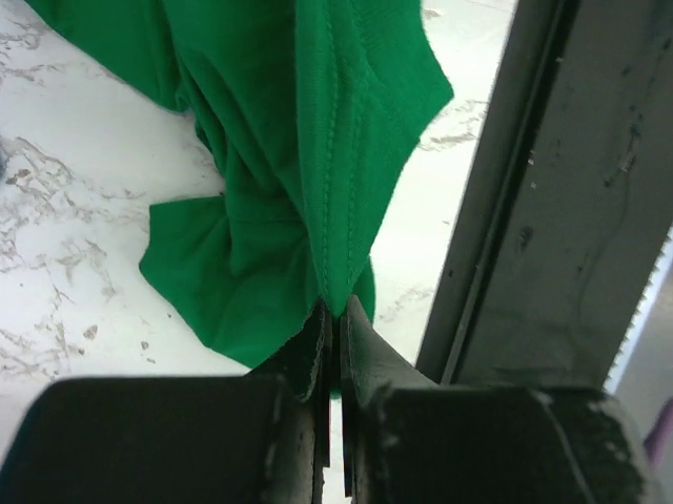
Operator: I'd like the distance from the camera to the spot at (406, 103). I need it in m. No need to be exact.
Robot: Roughly 0.13m.
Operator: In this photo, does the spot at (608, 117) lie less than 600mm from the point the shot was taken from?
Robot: Yep.
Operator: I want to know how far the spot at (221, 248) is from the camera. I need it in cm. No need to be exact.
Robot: About 25cm.
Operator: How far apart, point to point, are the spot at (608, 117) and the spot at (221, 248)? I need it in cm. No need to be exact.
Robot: approx 25cm
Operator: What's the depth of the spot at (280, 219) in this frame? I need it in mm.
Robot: Estimated at 240mm.
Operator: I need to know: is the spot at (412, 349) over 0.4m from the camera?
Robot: Nope.
